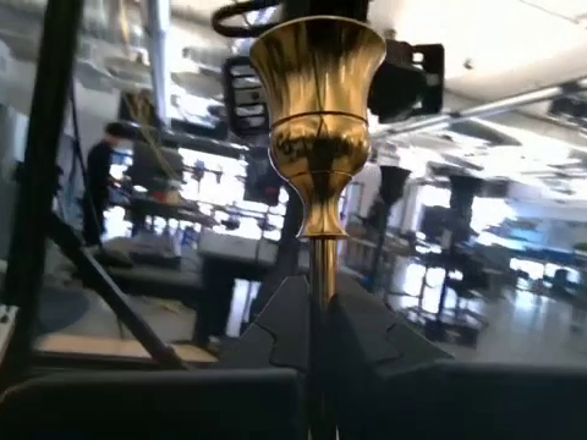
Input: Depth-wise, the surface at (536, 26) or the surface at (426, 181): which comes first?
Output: The surface at (536, 26).
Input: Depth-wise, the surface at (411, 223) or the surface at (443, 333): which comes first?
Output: The surface at (443, 333).
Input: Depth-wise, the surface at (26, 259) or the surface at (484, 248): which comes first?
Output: The surface at (26, 259).
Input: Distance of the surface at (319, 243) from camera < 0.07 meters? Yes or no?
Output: No.
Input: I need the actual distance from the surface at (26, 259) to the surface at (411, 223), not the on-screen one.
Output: About 4.96 meters.
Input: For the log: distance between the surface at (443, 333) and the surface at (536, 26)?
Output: About 3.07 meters.
